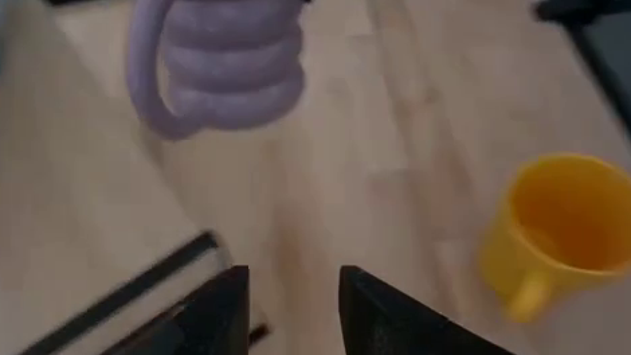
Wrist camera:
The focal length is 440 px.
Which direction should a lid resting on the lavender mug located at x=222, y=12 be shifted in the image to cover the orange mug located at x=576, y=225 instead, left or right?
right
Dragging the orange mug located at x=576, y=225 to the right in the image: away from the centre or toward the centre?
away from the centre
If the orange mug located at x=576, y=225 is ranked as less distant from the camera than the lavender mug located at x=222, y=12, is that ranking wrong or correct?
wrong
